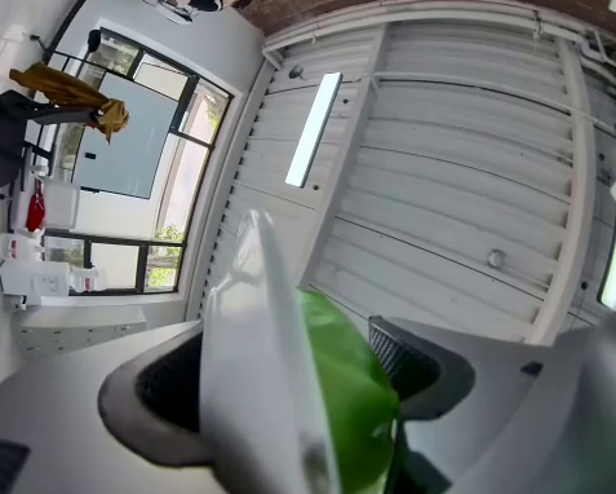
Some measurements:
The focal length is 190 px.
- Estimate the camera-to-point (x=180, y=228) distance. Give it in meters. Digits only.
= 2.71
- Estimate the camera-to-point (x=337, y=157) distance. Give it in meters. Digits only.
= 1.57
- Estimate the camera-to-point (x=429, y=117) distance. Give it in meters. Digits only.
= 1.33
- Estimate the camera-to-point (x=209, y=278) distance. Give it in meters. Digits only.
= 2.98
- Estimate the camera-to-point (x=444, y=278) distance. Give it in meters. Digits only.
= 1.32
